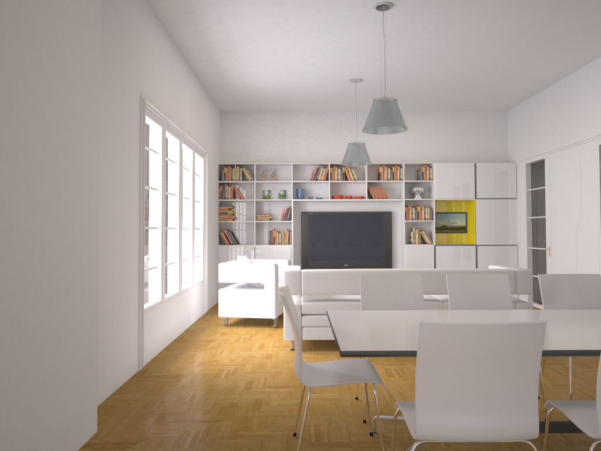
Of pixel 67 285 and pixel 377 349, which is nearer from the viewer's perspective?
pixel 377 349

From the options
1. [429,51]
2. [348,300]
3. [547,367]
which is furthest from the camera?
[429,51]

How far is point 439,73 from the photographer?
7425mm

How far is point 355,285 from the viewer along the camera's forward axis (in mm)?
5451

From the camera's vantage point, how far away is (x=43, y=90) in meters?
2.61

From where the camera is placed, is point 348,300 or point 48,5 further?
point 348,300

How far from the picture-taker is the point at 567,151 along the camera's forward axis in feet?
24.9

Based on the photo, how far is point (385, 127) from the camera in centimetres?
533

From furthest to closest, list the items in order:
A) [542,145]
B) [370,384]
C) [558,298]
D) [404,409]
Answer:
[542,145]
[370,384]
[558,298]
[404,409]

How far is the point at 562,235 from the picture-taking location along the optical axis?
7.71 meters

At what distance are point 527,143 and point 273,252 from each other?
4.76 metres

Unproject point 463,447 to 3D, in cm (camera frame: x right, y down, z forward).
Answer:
(95, 135, 303)

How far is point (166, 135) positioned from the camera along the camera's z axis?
19.5 feet

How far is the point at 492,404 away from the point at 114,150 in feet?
10.8

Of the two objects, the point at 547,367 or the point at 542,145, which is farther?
the point at 542,145

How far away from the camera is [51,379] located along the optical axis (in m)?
2.69

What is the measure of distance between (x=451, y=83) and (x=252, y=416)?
6112mm

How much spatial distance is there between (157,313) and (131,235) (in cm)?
117

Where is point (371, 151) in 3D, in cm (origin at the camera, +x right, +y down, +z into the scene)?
(132, -118, 972)

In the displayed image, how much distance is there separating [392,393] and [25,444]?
102 inches

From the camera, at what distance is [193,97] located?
7.25m

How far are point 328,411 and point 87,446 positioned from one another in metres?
1.56

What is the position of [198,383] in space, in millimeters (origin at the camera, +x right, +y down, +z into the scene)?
(-849, 1401, 4312)
